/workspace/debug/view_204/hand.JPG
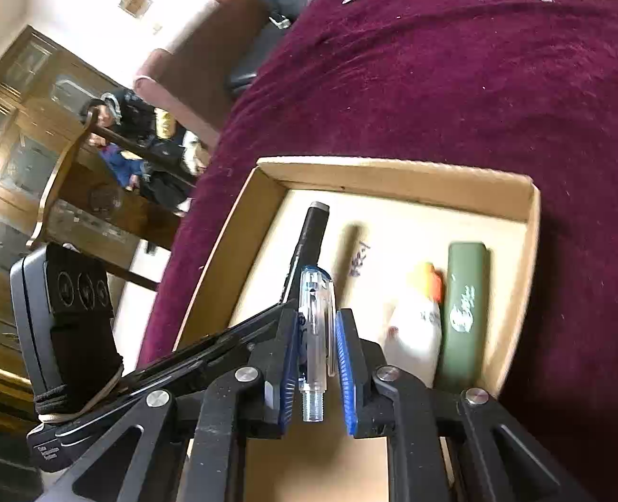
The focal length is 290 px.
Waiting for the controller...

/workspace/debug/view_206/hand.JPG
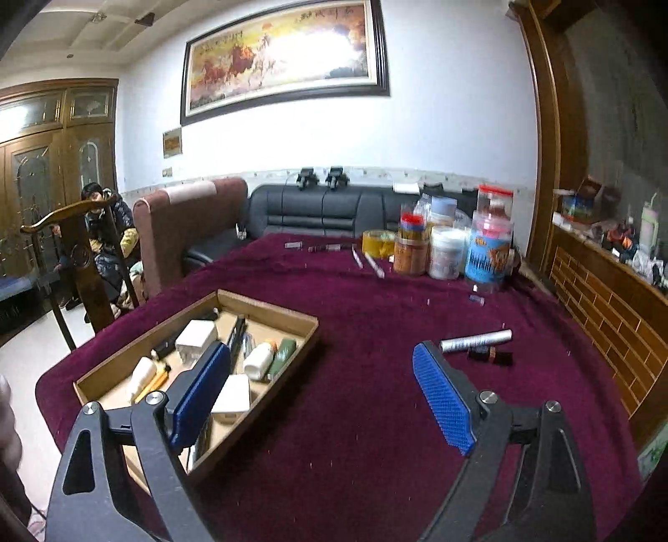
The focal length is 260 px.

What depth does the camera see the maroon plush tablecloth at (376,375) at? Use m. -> 0.296
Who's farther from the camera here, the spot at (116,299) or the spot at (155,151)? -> spot at (155,151)
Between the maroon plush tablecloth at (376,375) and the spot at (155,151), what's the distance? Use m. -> 2.853
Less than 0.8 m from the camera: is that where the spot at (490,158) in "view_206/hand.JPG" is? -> No
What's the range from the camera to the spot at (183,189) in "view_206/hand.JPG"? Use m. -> 1.317
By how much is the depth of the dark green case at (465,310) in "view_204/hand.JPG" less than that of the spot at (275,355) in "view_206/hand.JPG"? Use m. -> 0.196
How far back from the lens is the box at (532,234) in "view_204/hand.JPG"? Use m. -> 0.096
